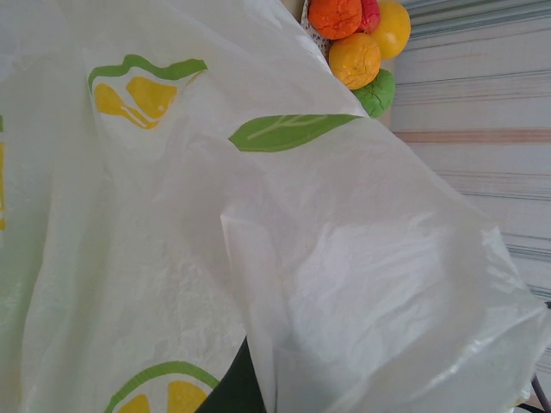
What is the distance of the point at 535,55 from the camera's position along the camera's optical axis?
2.026 ft

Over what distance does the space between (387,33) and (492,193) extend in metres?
0.41

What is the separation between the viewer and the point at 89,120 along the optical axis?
198 millimetres

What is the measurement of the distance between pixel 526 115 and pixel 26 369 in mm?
807

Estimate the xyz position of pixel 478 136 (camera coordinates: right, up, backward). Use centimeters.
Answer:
(42.2, 13.9, -68.1)

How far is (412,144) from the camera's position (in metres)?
0.75

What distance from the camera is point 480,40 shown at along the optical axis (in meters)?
0.66

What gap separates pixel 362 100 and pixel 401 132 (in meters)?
0.34

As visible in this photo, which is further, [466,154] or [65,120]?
[466,154]

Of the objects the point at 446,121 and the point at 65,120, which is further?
the point at 446,121

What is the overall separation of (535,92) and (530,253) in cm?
30.7

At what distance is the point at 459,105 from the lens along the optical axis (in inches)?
27.35

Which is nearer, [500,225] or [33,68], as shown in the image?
[33,68]

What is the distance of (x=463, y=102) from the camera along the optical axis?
68.9 cm

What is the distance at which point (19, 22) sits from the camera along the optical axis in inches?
6.85

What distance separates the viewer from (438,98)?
71.6 centimetres

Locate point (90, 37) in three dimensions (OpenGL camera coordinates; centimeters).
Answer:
(-10.8, 9.9, -19.8)

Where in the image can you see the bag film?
(259, 216)
